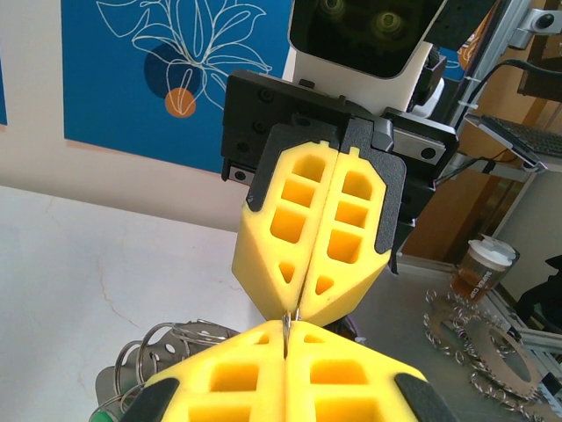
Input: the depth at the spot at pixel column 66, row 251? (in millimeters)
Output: 618mm
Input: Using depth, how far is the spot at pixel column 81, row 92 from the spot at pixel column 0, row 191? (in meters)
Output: 0.276m
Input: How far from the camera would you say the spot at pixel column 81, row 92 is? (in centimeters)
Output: 68.8cm
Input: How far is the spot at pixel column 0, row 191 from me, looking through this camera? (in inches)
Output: 28.4in
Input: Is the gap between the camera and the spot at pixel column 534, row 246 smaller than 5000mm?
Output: yep
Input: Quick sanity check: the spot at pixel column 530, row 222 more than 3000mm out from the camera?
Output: nope
